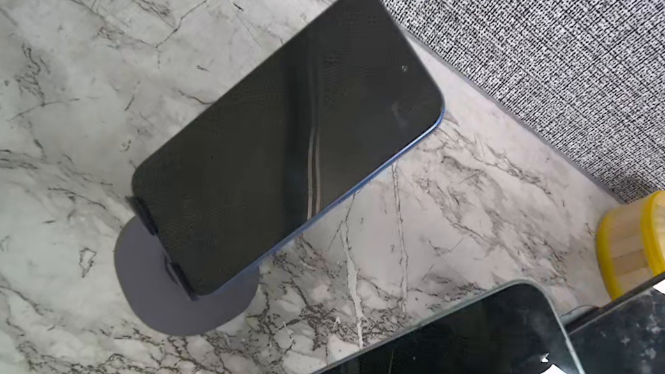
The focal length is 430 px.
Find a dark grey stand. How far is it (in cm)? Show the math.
Location: (177, 313)
Edges: (115, 261), (241, 313)
Apparent size = √((241 − 115)² + (313 − 261)²) = 136 px
True size ≈ 7.8 cm
Depth = focal length × true size ÷ apparent size = 430 × 7.8 ÷ 136 = 24.7 cm
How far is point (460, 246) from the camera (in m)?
0.390
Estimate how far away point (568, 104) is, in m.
0.519
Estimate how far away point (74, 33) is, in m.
0.278
